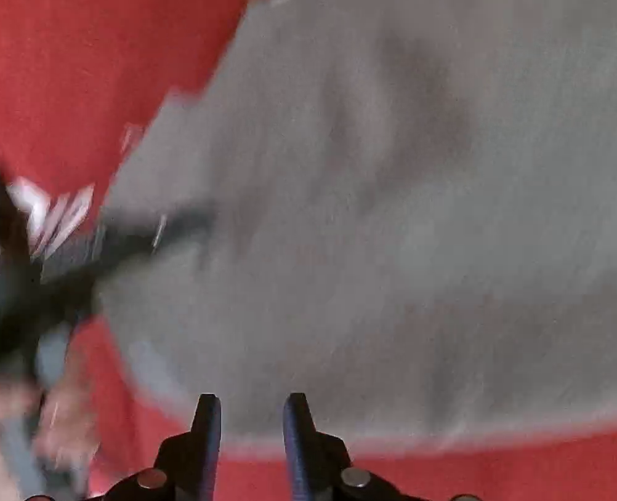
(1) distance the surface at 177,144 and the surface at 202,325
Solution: It comes to 16.8cm.
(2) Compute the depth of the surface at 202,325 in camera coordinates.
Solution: The depth is 26.1cm.
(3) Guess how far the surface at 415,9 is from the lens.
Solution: That's 18.9cm.
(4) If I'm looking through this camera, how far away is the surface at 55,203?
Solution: Maybe 46.3cm.
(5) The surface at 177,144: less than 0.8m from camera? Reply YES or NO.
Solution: YES.
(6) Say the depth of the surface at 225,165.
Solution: That's 27.2cm.
